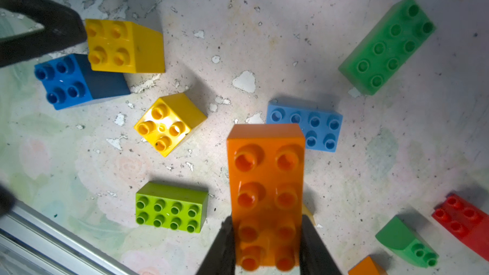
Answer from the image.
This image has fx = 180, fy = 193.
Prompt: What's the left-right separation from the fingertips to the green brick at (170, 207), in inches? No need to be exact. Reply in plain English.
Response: The side-to-side move that centers the gripper on the green brick at (170, 207) is 3 in left.

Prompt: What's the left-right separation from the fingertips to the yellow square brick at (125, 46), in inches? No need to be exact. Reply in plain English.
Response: The side-to-side move that centers the gripper on the yellow square brick at (125, 46) is 4 in left.

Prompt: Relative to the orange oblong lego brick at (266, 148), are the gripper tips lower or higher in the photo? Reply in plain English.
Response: The gripper tips are lower in the photo.

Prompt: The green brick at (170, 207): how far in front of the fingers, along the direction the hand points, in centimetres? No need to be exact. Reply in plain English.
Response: The forward distance from the fingertips along the approach axis to the green brick at (170, 207) is 6 cm.

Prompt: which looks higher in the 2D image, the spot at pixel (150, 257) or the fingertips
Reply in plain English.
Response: In the 2D image, the fingertips appear higher than the spot at pixel (150, 257).

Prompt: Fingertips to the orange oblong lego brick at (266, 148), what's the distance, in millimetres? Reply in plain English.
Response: Measured from the fingertips, the orange oblong lego brick at (266, 148) is 46 mm away.

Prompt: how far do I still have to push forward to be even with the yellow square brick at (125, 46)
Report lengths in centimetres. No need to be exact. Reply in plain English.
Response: Depth-wise, along the approach, the yellow square brick at (125, 46) lies in front of the fingers by 7 cm.

